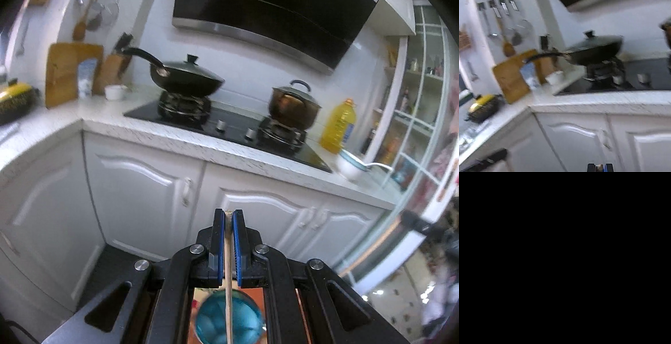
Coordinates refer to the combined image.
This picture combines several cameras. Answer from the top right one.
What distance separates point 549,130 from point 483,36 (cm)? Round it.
77 centimeters or so.

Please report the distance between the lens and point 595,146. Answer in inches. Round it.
Point 595,146 sits about 27 inches away.

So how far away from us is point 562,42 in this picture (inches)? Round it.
That's 50 inches.

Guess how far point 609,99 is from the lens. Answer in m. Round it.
0.53 meters.

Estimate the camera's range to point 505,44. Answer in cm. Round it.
It's 109 centimeters away.

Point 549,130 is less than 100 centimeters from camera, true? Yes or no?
Yes

